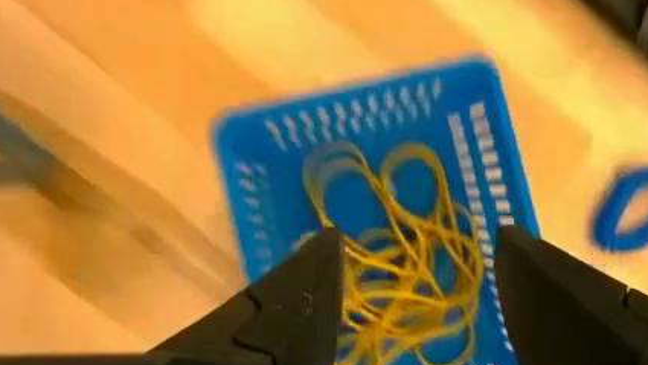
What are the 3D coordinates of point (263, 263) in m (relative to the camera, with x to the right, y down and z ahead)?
(-0.023, 0.032, 0.202)

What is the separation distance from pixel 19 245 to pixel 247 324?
0.227 m

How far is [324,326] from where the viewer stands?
0.084 metres

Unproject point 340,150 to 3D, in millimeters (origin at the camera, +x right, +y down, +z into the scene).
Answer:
(9, -16, 248)

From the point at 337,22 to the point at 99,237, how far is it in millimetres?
156

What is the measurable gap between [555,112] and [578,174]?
0.035 metres

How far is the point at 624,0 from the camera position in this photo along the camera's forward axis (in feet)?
0.785

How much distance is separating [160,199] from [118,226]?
0.077ft

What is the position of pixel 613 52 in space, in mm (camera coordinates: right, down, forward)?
(158, -71, 251)

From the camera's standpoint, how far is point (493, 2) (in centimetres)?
25.2

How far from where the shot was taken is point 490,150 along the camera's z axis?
0.688 ft

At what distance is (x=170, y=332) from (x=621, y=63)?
0.271 metres

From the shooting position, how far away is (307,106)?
0.205 metres

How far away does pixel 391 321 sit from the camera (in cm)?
24.2

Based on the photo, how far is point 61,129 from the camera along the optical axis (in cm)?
25.2

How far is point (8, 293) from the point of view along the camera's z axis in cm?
25.0

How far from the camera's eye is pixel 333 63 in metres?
0.253

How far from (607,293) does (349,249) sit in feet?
0.584
